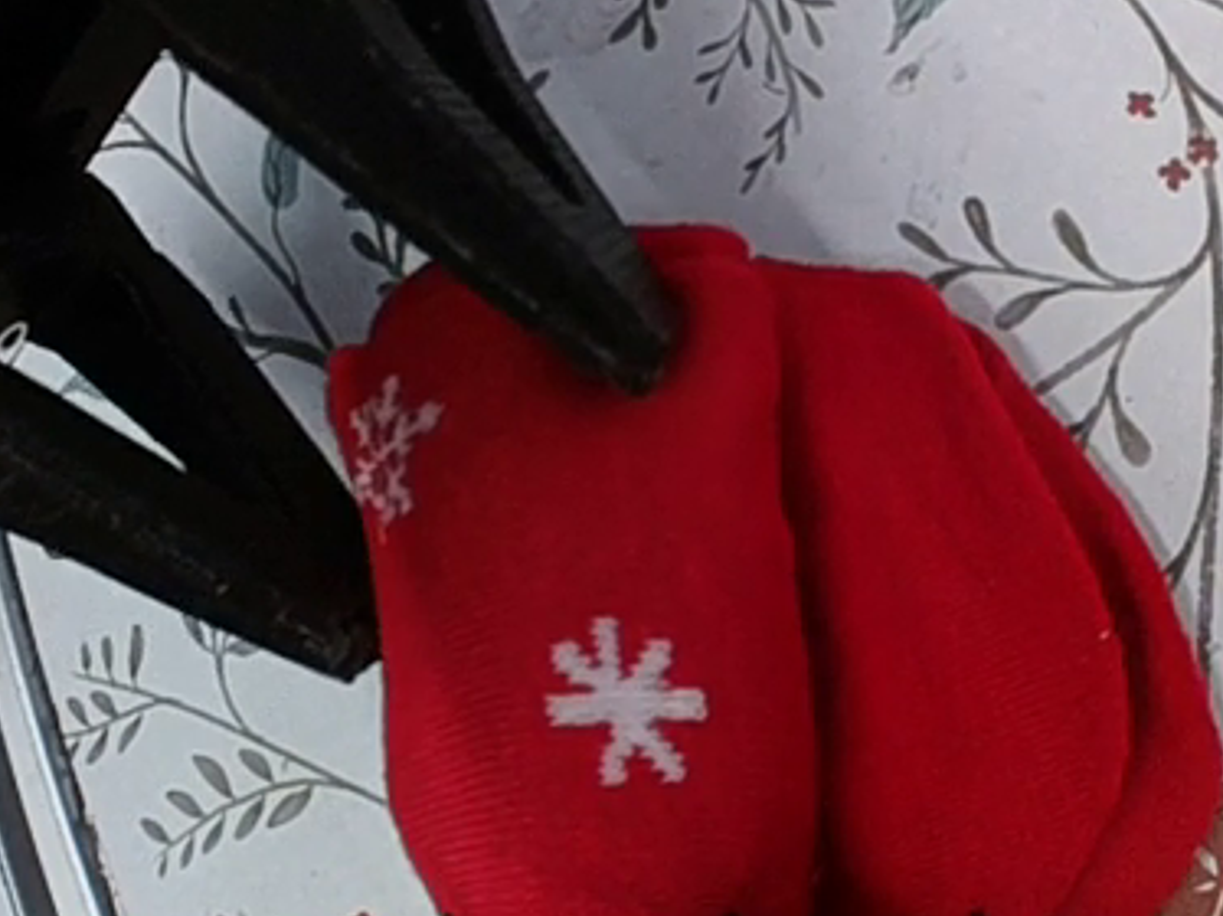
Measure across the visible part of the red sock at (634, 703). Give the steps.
Real span ≈ 3.4 cm
Endpoints: (390, 740), (807, 677)
Apparent span = √((807 - 390)² + (740 - 677)²) = 422 px
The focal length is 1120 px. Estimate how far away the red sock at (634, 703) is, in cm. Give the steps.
Depth = focal length · real span / apparent span = 1120 · 3.4 / 422 = 9.0 cm
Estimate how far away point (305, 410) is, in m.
0.157
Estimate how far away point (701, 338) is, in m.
0.100
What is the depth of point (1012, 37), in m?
0.131
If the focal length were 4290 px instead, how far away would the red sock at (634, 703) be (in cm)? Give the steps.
Depth = focal length · real span / apparent span = 4290 · 3.4 / 422 = 34.6 cm
